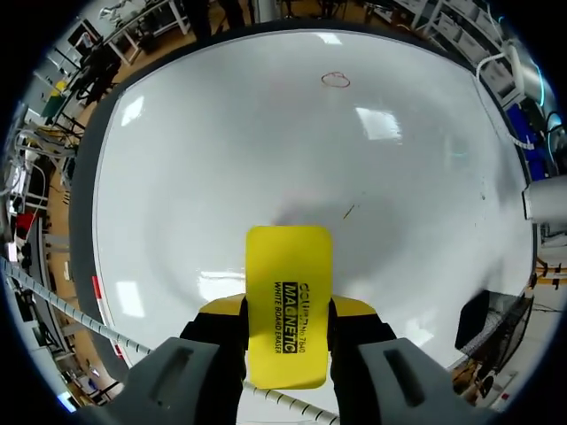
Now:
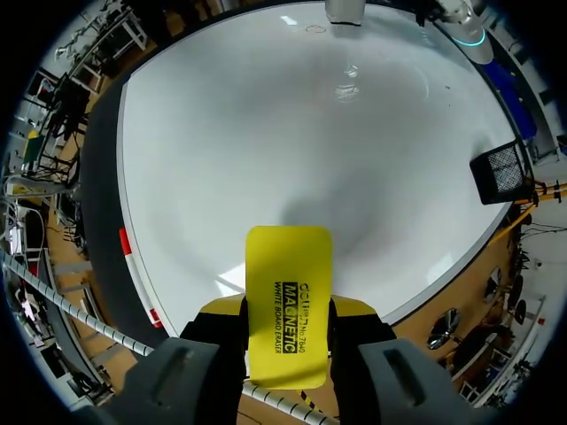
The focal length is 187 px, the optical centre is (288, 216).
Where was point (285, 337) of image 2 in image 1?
moved
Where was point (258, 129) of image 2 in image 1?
[206, 250]
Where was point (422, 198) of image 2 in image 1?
hidden
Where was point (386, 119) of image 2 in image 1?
[375, 268]
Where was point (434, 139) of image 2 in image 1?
[430, 289]
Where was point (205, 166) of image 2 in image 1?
[155, 268]
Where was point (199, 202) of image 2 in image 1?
[150, 299]
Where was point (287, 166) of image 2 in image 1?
hidden
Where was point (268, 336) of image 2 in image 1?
moved
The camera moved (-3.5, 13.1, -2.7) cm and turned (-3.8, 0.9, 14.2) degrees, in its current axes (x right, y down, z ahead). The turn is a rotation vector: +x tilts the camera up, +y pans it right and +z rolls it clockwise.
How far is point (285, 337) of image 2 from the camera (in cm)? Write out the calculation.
In image 1: it moved, so can't triangulate
Estimated depth ≈ 8.7 cm
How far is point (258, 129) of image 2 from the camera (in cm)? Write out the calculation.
In image 1: (206, 250)
Lens distortion: too large to triangulate
Estimated depth ≈ 18.3 cm
